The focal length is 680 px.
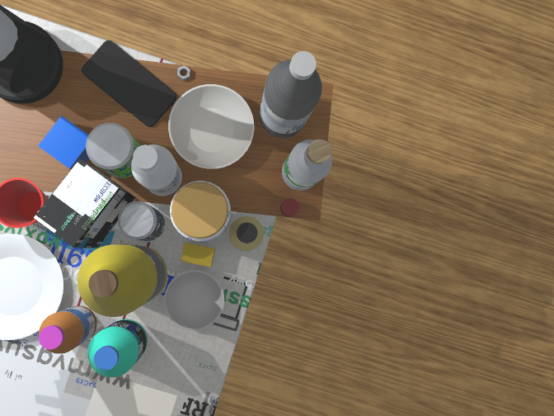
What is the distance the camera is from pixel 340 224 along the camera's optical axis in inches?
71.82

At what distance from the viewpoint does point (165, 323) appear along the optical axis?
41.82 inches

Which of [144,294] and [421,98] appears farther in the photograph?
[421,98]

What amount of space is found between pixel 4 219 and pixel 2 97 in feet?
0.630

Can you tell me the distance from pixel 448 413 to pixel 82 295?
1.290m

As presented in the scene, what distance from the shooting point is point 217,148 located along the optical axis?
1.081m

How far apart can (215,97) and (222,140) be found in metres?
0.068

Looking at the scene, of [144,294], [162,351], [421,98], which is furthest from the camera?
[421,98]

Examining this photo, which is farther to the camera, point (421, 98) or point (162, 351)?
point (421, 98)

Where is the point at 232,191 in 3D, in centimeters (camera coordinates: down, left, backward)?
(-2.6, 7.1, -108.2)

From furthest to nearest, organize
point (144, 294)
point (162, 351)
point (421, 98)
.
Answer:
point (421, 98)
point (162, 351)
point (144, 294)

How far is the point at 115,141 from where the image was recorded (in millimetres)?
953

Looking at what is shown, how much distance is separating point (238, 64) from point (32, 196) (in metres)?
0.901

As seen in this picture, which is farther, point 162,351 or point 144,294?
point 162,351

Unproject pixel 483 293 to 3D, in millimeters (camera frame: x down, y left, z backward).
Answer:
(232, -562, -1841)

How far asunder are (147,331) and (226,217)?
249 mm

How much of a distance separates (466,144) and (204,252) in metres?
1.072

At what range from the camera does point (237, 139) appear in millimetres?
1077

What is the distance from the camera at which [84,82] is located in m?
1.076

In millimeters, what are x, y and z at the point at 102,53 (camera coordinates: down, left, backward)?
(-243, 274, -1073)

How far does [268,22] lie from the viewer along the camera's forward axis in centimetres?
184.4

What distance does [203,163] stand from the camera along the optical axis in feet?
3.466

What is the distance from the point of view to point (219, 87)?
1054 millimetres
